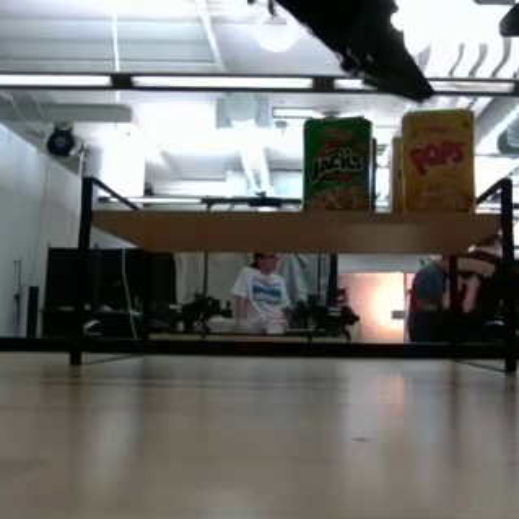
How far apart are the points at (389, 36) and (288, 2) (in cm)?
11.4
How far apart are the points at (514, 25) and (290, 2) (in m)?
0.231
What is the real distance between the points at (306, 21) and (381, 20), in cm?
10.0
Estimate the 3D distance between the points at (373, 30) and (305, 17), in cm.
10.3
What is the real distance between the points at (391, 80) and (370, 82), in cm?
7.1
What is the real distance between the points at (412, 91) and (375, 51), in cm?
6.0
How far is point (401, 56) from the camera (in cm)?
52.0
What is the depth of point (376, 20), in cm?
46.4
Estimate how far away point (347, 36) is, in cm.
47.0
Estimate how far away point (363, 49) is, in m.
0.472
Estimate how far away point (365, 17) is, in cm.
46.4
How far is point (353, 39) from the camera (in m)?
0.470
